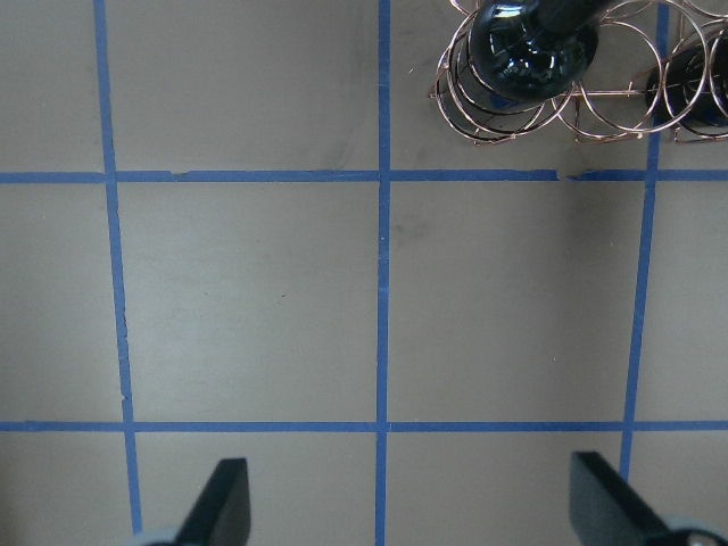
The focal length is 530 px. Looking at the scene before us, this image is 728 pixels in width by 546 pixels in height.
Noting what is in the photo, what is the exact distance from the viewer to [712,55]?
0.35m

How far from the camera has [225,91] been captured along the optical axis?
0.46 m

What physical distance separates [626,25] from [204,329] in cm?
44.1

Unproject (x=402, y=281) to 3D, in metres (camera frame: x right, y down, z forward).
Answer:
(0.029, 0.011, 0.485)

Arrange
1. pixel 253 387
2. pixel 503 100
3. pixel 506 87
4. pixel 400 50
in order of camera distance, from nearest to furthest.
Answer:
pixel 506 87 → pixel 503 100 → pixel 400 50 → pixel 253 387

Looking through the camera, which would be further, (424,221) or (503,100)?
(424,221)

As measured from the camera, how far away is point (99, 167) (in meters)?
0.47

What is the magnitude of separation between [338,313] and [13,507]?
15.36 inches

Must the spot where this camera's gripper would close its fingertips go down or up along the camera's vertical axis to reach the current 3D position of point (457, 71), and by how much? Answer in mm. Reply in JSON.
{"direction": "up", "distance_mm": 200}

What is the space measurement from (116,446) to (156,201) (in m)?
0.24

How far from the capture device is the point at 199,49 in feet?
1.48

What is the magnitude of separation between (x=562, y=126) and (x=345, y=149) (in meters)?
0.19

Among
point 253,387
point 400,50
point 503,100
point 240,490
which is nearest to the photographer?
point 240,490

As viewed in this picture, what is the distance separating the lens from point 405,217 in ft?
1.56

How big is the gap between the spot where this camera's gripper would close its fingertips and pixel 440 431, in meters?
0.37

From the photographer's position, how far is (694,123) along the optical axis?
15.71 inches

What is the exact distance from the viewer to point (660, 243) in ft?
1.57

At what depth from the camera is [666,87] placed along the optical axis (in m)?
0.40

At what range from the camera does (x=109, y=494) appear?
0.52 m

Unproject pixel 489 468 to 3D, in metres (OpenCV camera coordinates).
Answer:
(0.117, 0.196, 0.517)

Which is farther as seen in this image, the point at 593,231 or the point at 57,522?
the point at 57,522

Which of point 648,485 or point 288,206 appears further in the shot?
point 648,485

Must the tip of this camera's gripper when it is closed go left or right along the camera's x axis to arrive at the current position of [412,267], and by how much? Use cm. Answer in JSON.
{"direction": "right", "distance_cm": 2.7}

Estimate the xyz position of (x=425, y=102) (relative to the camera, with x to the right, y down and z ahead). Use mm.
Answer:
(48, -145, 457)

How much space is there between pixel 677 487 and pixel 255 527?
1.392 ft

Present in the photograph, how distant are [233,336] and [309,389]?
0.09 metres

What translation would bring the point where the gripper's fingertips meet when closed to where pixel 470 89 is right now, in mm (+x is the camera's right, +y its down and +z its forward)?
(59, -187, 210)
